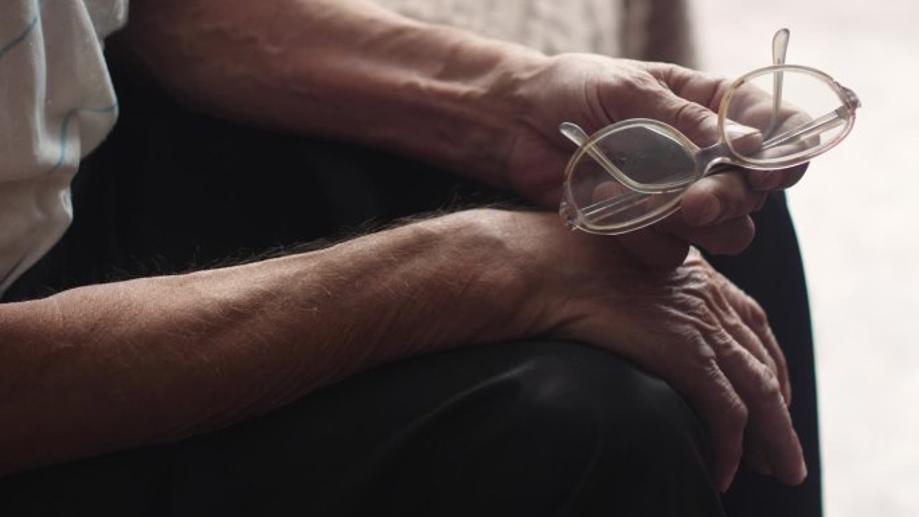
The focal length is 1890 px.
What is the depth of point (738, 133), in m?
0.780
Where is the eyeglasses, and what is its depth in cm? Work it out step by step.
Location: (672, 161)
Edges: (562, 202), (852, 91)
Size in the image = √((852 - 562)² + (202 - 91)²) = 311 px
True size ≈ 13.1 cm
Depth = focal length · true size / size in the image = 1890 · 13.1 / 311 = 79.6 cm
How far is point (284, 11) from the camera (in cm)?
95.5
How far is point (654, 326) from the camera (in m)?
0.794
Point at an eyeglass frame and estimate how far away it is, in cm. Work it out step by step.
Location: (707, 153)
Edges: (562, 199), (852, 91)
Size in the image = √((852 - 562)² + (199 - 91)²) = 309 px
True size ≈ 12.9 cm
Depth = focal length · true size / size in the image = 1890 · 12.9 / 309 = 78.9 cm
